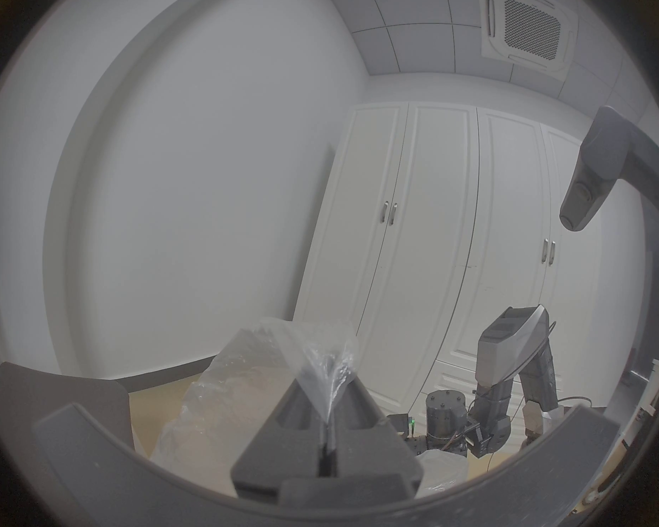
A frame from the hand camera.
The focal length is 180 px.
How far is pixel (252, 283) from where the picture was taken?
0.990 m
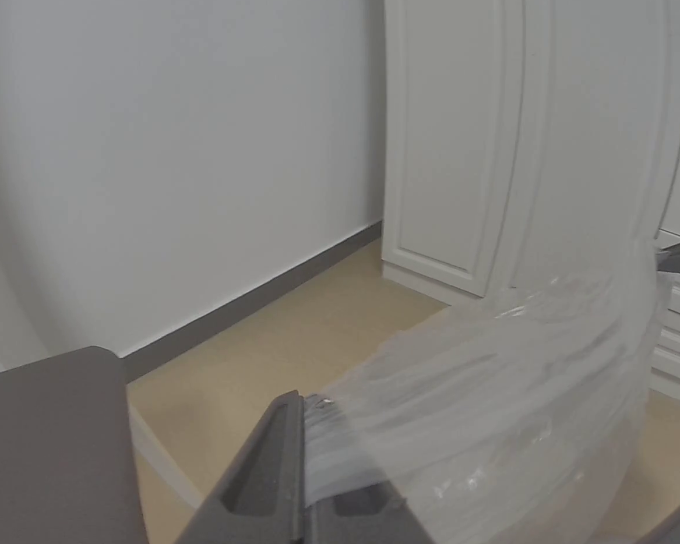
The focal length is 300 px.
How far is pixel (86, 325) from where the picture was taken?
0.575 m
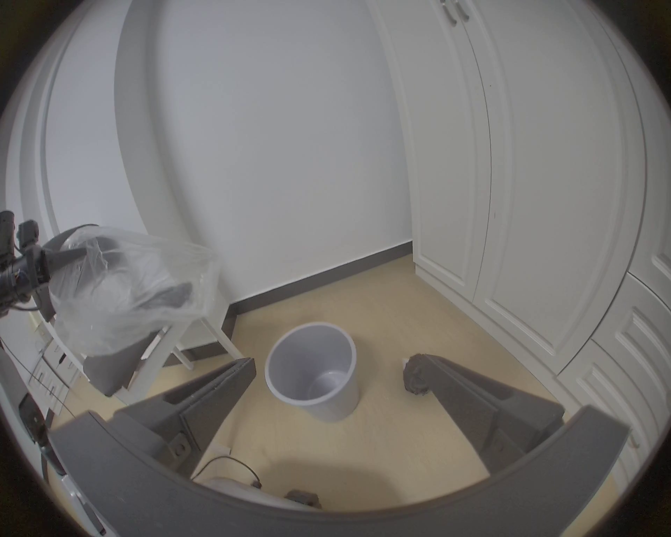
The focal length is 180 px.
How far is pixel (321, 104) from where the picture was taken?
0.642 m
